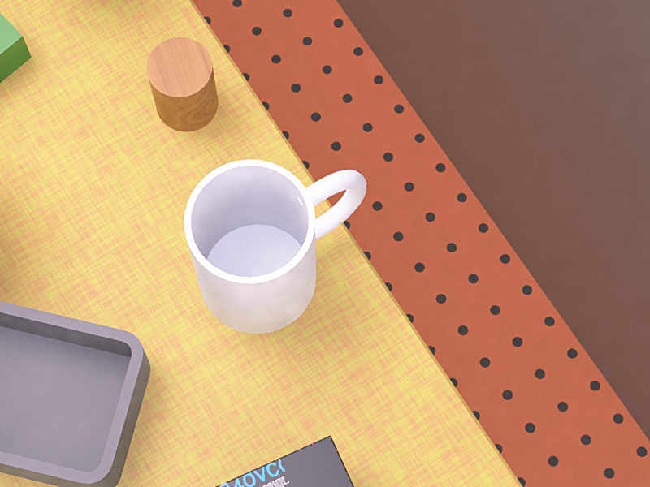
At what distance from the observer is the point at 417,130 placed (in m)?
1.641

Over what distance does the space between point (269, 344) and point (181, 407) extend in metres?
0.059

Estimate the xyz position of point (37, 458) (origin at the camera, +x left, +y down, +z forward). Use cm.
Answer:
(15.3, 11.5, 84.7)

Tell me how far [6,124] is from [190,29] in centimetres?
12.0

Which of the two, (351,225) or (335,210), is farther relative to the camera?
(351,225)

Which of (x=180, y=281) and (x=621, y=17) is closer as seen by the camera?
(x=180, y=281)

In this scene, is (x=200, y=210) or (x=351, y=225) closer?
(x=200, y=210)

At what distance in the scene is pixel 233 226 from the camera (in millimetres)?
879

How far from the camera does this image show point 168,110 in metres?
0.883

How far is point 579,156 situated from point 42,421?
23.02 inches

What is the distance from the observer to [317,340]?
0.870 m

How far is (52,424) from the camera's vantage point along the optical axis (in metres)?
0.853

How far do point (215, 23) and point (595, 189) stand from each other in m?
0.543

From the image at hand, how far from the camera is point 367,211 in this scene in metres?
1.613

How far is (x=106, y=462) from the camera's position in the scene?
0.812 m

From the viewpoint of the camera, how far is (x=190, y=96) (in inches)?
33.98

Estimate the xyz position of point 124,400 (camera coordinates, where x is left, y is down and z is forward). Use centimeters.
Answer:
(10.4, 8.1, 82.2)
